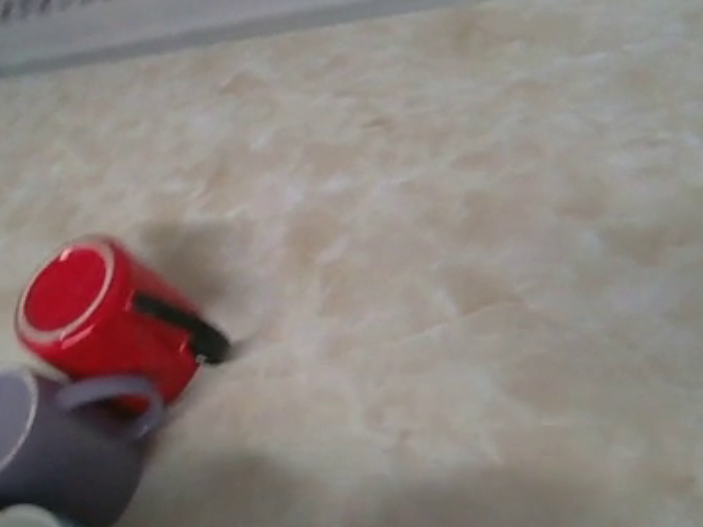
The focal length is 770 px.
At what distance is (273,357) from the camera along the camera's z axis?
46.6cm

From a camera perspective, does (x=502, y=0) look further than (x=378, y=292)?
Yes

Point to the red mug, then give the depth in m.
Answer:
(100, 316), 0.422 m

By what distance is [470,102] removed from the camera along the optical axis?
0.52 meters

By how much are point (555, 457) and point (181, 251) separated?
12.04 inches

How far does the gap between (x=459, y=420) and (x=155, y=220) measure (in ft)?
0.99

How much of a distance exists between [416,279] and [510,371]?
8.6 centimetres

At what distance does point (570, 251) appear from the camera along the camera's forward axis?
16.79 inches

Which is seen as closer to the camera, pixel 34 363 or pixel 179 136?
pixel 34 363

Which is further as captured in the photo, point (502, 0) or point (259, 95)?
point (259, 95)

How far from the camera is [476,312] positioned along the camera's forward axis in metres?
0.43

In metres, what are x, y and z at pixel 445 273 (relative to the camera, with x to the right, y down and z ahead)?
(0.054, 0.006, 0.451)

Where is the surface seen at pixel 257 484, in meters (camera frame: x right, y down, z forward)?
(-0.052, 0.123, 0.419)

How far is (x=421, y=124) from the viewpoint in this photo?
0.53 meters

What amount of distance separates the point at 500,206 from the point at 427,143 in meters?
0.08

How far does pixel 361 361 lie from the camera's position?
0.44 meters

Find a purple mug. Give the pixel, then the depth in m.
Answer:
[36, 447], 0.390 m

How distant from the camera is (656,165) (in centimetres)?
43.7

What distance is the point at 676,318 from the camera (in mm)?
382
